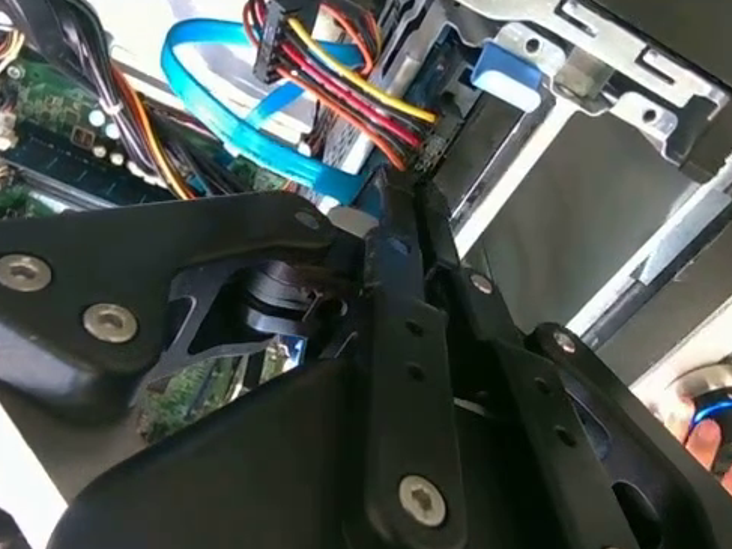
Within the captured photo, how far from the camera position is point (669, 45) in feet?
0.39

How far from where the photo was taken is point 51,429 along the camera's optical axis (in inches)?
2.71

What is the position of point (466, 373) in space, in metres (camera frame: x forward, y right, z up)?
(0.111, 0.018, -0.018)

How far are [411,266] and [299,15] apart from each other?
0.07 m

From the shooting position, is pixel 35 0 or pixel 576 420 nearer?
pixel 576 420

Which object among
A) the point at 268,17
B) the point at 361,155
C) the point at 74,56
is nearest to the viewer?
the point at 268,17

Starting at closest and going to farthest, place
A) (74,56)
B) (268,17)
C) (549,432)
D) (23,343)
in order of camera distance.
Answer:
(23,343) < (549,432) < (268,17) < (74,56)

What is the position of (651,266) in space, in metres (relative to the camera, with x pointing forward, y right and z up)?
(0.161, 0.077, 0.002)

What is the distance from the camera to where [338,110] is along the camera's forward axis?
0.15m

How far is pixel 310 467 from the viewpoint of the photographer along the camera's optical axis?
0.07 m

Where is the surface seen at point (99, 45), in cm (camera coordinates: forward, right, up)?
(22.0, -10.2, 8.7)

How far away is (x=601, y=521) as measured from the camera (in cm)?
7.6

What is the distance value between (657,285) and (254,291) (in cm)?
11.1

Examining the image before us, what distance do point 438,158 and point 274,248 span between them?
6.8cm

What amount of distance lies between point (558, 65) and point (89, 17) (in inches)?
7.10

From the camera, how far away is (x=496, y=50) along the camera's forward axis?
137 mm

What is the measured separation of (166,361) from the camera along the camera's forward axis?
0.316 feet

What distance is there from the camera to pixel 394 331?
92mm

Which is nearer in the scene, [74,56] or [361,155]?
[361,155]

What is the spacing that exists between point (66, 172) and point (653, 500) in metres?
0.29

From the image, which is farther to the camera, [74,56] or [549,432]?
[74,56]

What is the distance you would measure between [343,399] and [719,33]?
106 mm

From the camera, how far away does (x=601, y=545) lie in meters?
0.07
